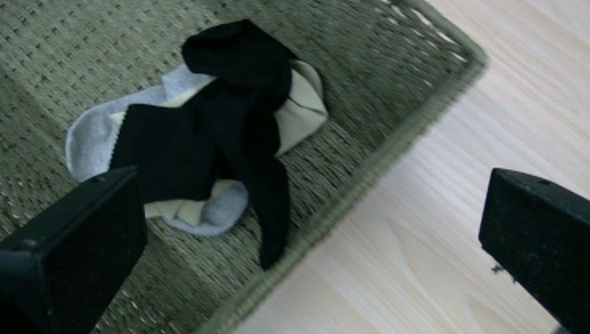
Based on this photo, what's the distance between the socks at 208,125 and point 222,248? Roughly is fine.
10 cm
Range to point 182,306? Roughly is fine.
27 cm
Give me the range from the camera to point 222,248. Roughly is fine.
28 cm
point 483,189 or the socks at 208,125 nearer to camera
The socks at 208,125
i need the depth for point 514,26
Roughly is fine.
30 cm
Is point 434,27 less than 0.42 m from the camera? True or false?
True
